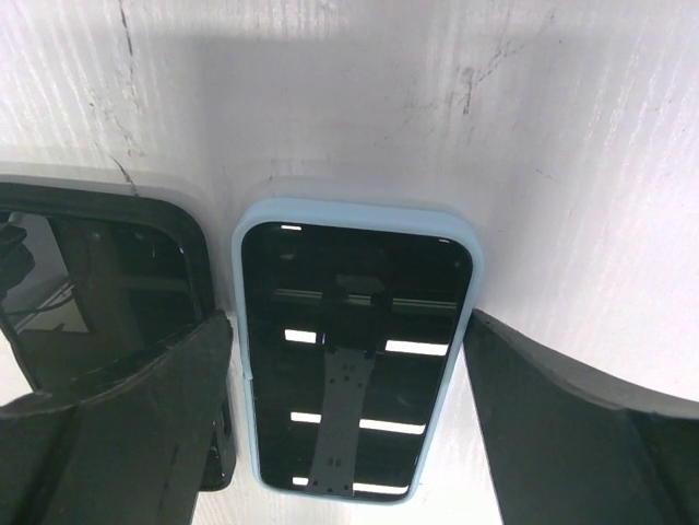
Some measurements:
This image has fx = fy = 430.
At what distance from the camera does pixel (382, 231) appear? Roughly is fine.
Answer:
0.12 m
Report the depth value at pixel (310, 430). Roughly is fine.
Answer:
0.18 m
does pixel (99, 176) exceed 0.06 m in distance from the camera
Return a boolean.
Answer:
true
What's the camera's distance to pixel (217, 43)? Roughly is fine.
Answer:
0.11 m
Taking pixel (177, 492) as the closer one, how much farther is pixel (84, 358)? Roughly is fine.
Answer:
0.06 m
